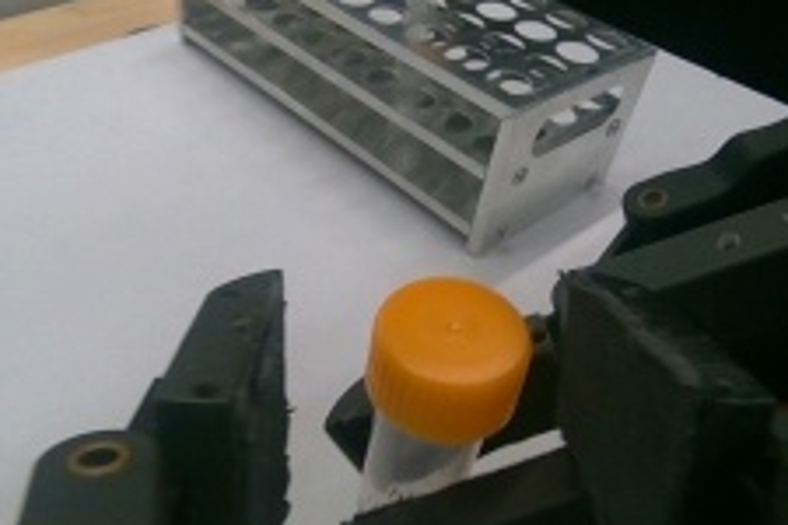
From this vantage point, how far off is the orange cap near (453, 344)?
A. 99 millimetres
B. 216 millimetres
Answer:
A.
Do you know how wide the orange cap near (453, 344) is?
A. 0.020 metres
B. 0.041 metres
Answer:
A.
